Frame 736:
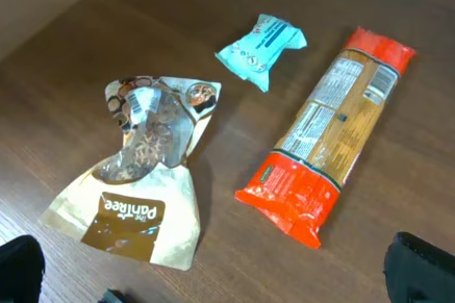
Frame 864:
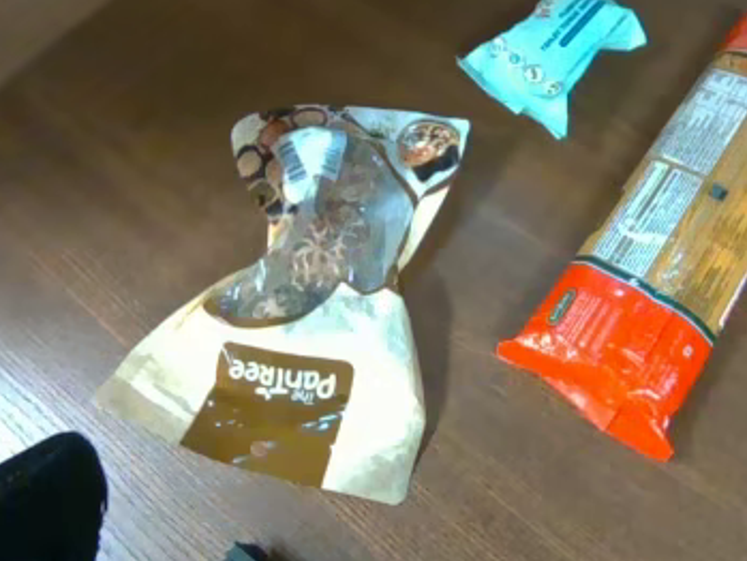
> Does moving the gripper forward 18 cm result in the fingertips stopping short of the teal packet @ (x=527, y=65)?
yes
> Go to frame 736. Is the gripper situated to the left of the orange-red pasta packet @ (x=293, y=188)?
yes
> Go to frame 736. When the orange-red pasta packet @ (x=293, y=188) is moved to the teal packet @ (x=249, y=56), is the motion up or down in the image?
up
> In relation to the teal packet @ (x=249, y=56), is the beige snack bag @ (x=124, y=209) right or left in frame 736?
left
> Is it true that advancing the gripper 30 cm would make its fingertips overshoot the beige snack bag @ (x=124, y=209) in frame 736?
yes
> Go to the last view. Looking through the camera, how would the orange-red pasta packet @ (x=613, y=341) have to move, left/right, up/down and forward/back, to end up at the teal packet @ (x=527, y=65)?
left by 3.7 cm; up by 15.5 cm; forward by 7.6 cm
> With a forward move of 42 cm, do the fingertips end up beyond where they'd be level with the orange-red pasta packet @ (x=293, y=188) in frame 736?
yes
